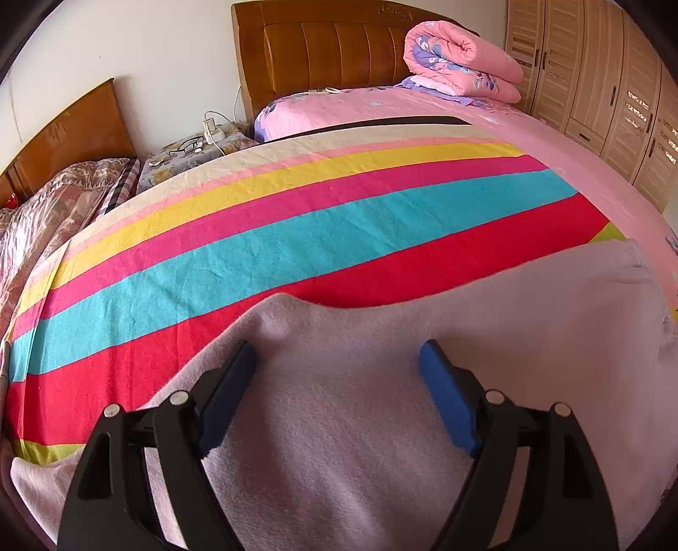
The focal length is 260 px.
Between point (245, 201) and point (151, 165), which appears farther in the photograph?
point (151, 165)

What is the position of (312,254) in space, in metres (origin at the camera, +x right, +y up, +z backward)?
(-0.016, 0.016, -0.167)

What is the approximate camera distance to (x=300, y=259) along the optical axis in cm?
16.6

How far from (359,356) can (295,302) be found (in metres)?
0.039

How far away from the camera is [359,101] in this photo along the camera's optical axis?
83.0 centimetres

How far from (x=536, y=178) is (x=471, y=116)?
2.545 feet

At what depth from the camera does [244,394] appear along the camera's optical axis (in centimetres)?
9.8

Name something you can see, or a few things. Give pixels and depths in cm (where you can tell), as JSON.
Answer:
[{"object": "nightstand", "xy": [191, 148], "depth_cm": 85.7}, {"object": "striped blanket", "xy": [297, 237], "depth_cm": 17.8}, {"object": "rolled pink quilt", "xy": [462, 64]}, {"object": "wooden headboard", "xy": [339, 55], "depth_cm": 92.3}]

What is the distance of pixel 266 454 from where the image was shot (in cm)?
8.3

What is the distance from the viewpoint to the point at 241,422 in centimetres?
9.0

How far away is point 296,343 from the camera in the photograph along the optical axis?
0.366ft

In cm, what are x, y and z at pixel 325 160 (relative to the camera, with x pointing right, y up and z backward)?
(-1.3, 12.2, -25.1)

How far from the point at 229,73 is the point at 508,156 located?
1265 mm

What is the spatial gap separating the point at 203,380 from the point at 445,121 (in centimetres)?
47.7

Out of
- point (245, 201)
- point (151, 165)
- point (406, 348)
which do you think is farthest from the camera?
point (151, 165)

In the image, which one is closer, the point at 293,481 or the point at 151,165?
the point at 293,481

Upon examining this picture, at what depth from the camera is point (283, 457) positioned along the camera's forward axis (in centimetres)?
8.4

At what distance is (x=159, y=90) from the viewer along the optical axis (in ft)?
2.472
